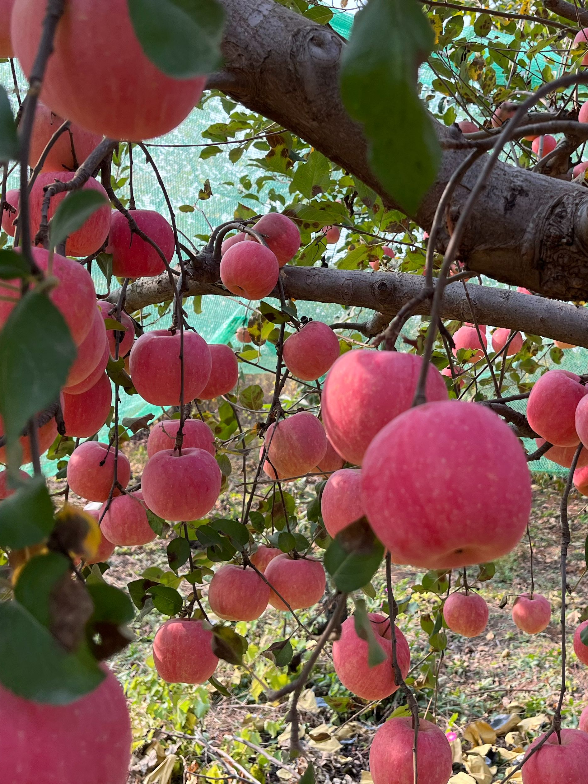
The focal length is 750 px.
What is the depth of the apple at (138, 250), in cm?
98.7
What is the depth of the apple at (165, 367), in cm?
102.6
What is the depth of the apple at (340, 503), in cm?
82.2
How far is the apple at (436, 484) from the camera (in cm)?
41.1
